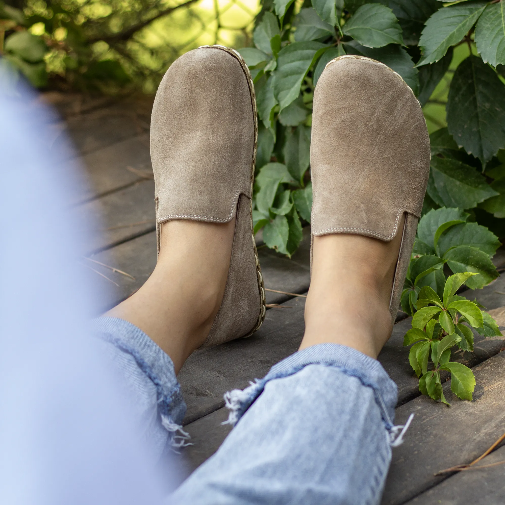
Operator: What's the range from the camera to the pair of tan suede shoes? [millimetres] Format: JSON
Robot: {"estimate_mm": 738}
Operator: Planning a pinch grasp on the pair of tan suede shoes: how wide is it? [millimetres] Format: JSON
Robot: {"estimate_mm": 248}
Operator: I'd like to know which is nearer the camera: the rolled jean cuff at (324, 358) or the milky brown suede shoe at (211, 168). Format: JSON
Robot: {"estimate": "rolled jean cuff"}
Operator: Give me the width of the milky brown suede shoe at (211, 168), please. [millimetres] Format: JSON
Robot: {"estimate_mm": 94}
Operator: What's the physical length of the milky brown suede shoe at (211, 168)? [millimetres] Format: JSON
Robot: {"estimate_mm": 271}
